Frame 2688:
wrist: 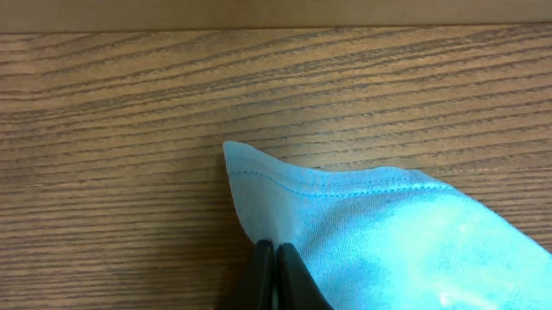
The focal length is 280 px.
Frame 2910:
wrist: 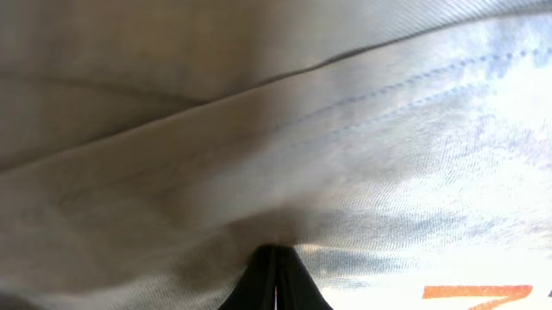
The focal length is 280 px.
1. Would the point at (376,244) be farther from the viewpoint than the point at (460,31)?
yep
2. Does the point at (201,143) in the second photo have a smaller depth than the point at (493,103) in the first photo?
yep
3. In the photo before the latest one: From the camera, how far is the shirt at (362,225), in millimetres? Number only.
126
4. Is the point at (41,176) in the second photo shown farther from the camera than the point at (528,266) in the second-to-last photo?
nope
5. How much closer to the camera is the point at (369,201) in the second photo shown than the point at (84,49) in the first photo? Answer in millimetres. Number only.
70
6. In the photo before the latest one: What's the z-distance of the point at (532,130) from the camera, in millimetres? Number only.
144
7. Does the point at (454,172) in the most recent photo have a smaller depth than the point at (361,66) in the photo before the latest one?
yep
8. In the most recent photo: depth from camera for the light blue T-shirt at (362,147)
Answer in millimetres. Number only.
73
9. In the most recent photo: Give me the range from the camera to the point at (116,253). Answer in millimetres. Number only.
75
